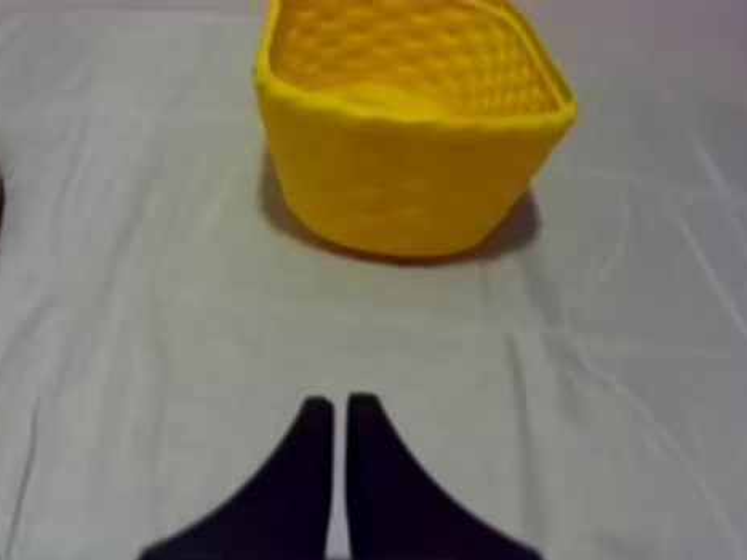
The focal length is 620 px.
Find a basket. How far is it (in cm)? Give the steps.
Position in the image: (408, 189)
Endpoints: (266, 128), (567, 128)
Size in the image = 567 - 266 = 301 px
Real size ~ 15.9 cm
Distance = focal length * real size / size in the image = 620 * 15.9 / 301 = 32.8 cm
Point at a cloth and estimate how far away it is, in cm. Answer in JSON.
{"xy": [621, 367], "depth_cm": 34.0}
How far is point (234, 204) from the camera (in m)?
0.386
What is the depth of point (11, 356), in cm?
29.0
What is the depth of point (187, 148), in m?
0.418
